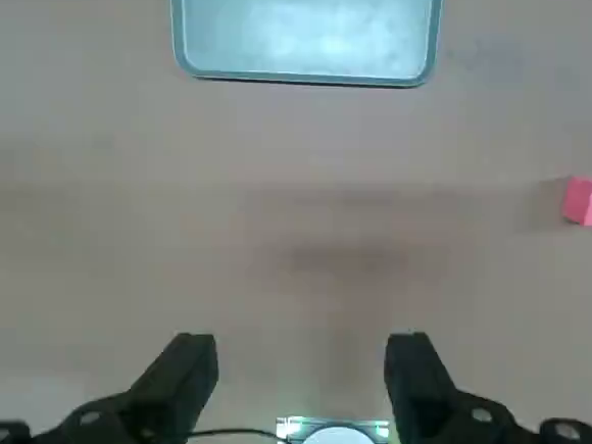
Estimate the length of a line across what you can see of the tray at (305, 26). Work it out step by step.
Real size ≈ 35.5 cm
Edge pixels: (171, 28), (439, 28)
Size in the image = 439 - 171 = 268 px
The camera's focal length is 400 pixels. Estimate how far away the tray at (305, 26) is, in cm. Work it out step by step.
Depth = focal length · real size / size in the image = 400 · 35.5 / 268 = 53.0 cm
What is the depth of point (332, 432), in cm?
69.1
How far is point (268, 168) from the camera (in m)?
0.58
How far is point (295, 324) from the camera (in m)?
0.64
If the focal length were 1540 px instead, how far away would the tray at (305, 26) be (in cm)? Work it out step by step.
Depth = focal length · real size / size in the image = 1540 · 35.5 / 268 = 204.0 cm
